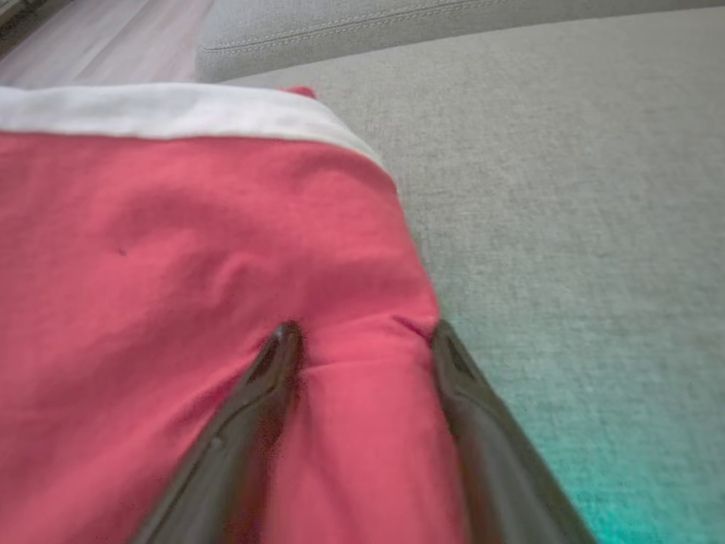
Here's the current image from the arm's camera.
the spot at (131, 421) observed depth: 3 in
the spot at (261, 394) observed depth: 3 in
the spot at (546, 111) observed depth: 6 in
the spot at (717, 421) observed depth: 3 in
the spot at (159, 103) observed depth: 4 in
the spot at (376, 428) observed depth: 3 in
